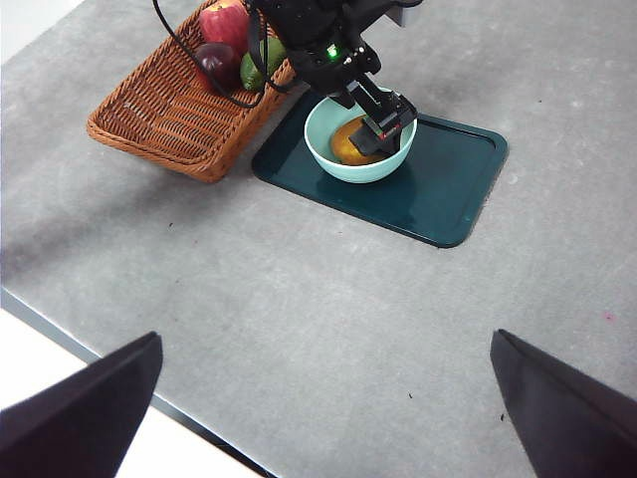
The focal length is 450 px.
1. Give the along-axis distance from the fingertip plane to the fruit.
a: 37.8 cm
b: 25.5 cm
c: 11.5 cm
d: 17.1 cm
a
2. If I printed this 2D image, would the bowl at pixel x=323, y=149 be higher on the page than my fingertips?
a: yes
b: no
a
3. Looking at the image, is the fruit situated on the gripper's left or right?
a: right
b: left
a
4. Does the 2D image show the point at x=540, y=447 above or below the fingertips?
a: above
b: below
b
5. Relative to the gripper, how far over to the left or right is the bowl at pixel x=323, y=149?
0.3 cm left.
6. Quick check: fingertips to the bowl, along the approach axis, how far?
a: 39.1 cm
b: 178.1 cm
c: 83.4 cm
a
